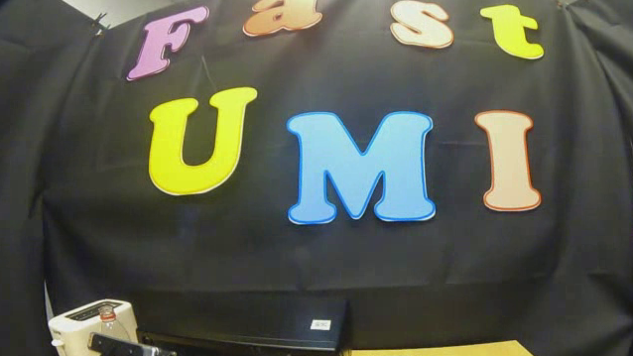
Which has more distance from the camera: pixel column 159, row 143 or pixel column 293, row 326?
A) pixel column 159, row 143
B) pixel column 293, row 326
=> A
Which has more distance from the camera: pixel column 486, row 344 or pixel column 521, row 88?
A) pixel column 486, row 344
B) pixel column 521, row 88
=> B
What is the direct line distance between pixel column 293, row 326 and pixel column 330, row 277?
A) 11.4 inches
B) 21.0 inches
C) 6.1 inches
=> A
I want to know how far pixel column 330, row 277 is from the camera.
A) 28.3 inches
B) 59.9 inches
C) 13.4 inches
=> A
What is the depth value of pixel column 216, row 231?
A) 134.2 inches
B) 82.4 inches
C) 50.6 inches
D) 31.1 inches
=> D
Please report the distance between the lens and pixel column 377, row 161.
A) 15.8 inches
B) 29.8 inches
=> B
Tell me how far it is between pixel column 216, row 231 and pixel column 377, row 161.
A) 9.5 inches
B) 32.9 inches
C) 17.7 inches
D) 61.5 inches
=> C
